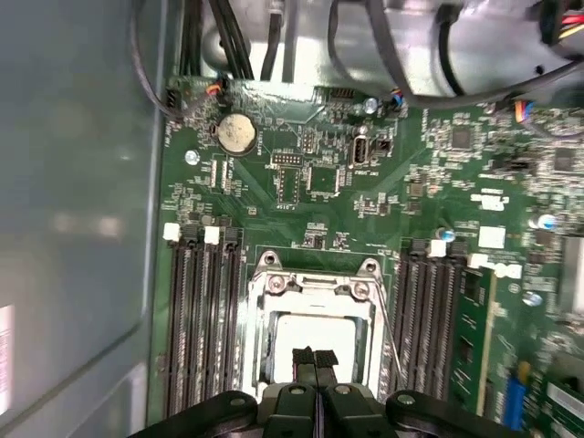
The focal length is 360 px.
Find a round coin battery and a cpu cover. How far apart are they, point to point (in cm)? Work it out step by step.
Round coin battery: at (234, 134), depth ≈ 19.0 cm
Cpu cover: at (314, 289), depth ≈ 19.4 cm
Offset across the image ≈ 9.3 cm
Depth offset = 19.4 - 19.0 = 0.4 cm
Total distance = sqrt(offset across the image^2 + depth offset^2) = sqrt(9.3^2 + 0.4^2) = 9.3 cm
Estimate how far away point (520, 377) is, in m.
0.196
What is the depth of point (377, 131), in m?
0.197
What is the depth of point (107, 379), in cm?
15.7
